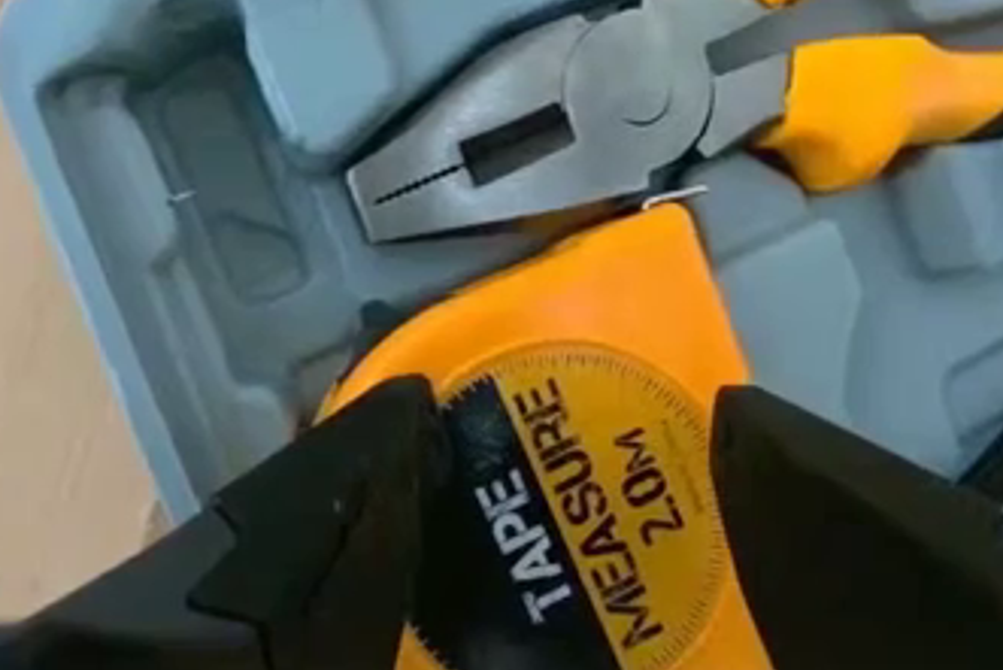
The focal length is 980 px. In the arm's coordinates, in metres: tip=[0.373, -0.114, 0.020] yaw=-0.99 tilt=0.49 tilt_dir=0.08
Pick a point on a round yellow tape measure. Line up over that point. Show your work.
Round yellow tape measure: at (565, 504)
Spot straight below the gripper: (587, 425)
Offset right in the picture ≈ -0.006 m
Offset up in the picture ≈ -0.007 m
Picture right, in the arm's axes = (cos(yaw), sin(yaw)) = (cos(-0.99), sin(-0.99)) = (0.549, -0.836)
Picture up, in the arm's axes = (-sin(yaw), cos(yaw)) = (0.836, 0.549)
Move = offset right * picture right + offset up * picture up = -0.006 * (0.549, -0.836) + (-0.007) * (0.836, 0.549) = (-0.009, 0.001) m
New position = tip + move = (0.373, -0.114) + (-0.009, 0.001) = (0.364, -0.113) m
Length of the move = sqrt((-0.009)^2 + 0.001^2) = 0.009 m
Already lined up (within 0.02 m)? 0.009 < 0.02, so yes
